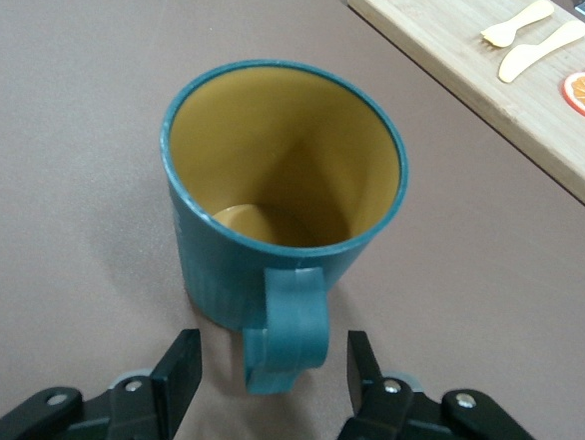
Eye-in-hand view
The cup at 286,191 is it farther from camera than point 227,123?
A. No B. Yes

B

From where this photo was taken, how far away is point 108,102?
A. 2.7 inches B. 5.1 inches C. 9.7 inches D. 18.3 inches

C

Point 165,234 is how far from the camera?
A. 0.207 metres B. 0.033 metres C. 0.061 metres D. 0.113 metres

A

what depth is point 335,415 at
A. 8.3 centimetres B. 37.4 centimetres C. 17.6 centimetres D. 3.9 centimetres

C

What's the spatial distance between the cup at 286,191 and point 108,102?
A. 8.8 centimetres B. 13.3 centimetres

B

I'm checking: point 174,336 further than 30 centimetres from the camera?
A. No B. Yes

A

